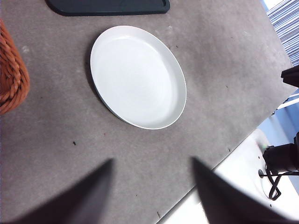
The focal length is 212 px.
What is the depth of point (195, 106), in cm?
43.7
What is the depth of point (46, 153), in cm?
25.2
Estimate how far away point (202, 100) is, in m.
0.455
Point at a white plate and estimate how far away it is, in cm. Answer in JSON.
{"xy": [138, 77], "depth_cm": 36.5}
